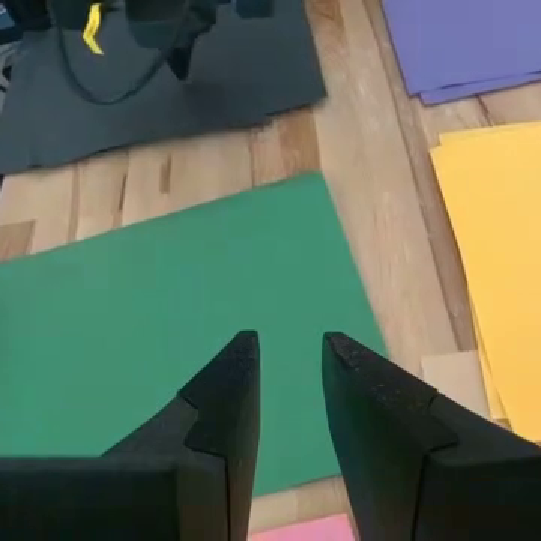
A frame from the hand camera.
What left-right shift would put the TCP in line with the green paper at (161, 314)? A rough figure will do. Reply in plain English.
It's 8 centimeters left.
Compute the distance along the gripper's forward axis from the finger tips to the green paper at (161, 314). A rough figure will do. Reply in plain English.
Something like 25 centimeters.
